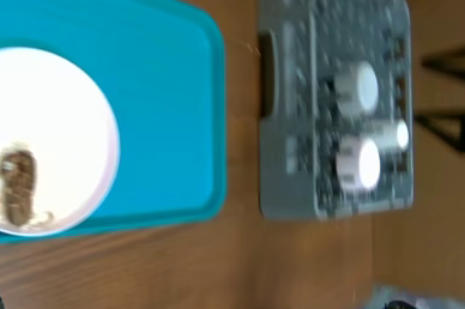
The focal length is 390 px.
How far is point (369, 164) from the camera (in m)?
0.776
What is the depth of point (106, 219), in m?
0.462
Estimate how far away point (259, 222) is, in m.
0.678
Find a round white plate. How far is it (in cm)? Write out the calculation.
Location: (20, 102)
Edges: (25, 48), (25, 235)
Size in pixels = 235 − 48 = 187 px
Physical size ≈ 18.4 cm
Distance = focal length × physical size / size in pixels = 390 × 18.4 / 187 = 38.4 cm
